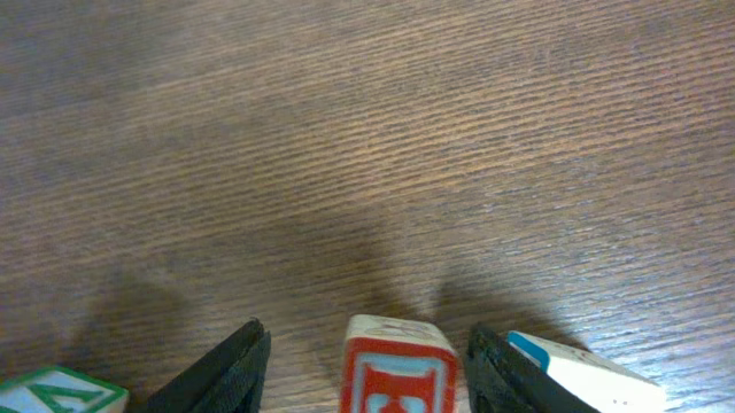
### With the least rotation, the arm should get the pale block located at [54, 390] off the edge of the image. Should the camera yaw left or right?
[A] left
[B] right
B

### If the red-faced block located at [399, 373] tows the pale block located at [54, 390] behind it, which way is the pair heading in the image, right or left?
[A] left
[B] right
B

